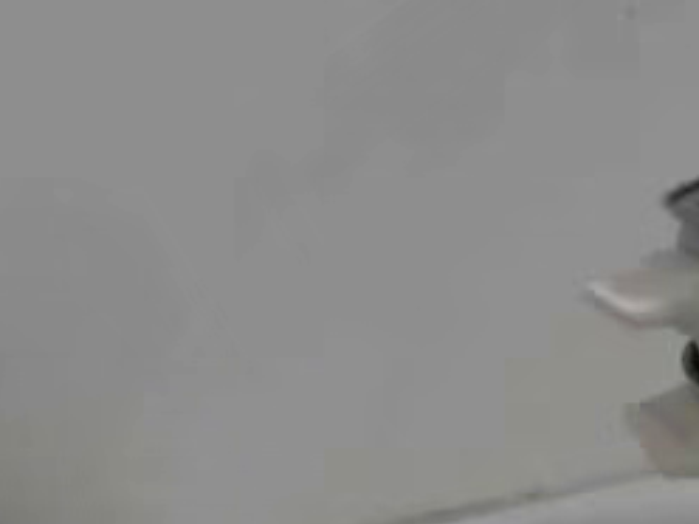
Guess how far the spot at pixel (520, 305) is from the lens. Tell me briefly. Maybe 66.7 cm.
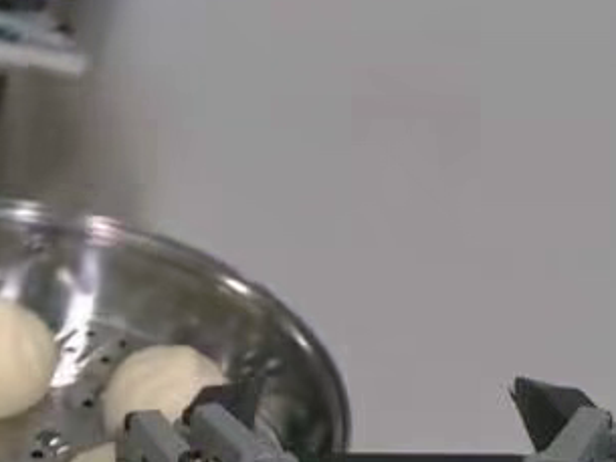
Guess how far the spot at pixel (295, 345) is from the lens. Tell me briefly. Maybe 39.6 cm.
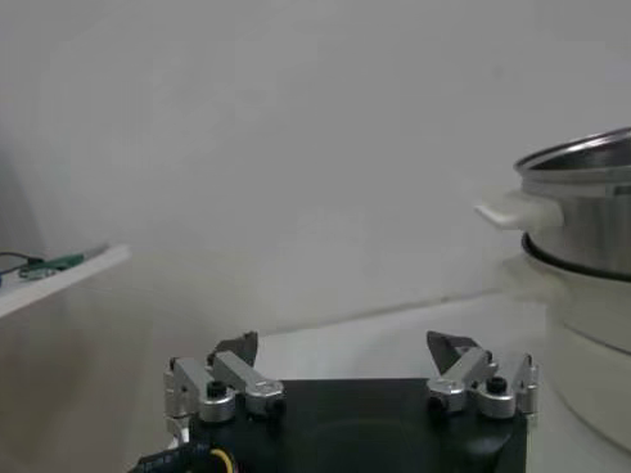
Guess how far the spot at pixel (17, 165) is from the lens. Tell me briefly. Maybe 71.8 cm.
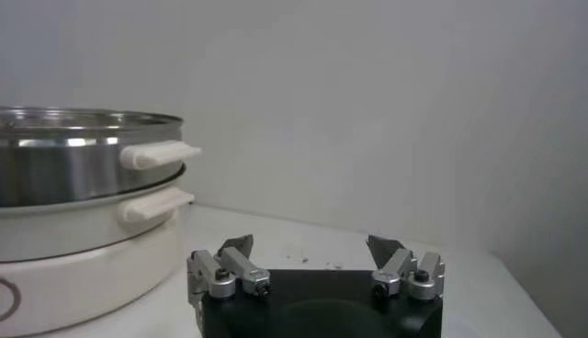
Guess how far the spot at pixel (522, 177) is from the lens. Tell me briefly. Maybe 53.9 cm.
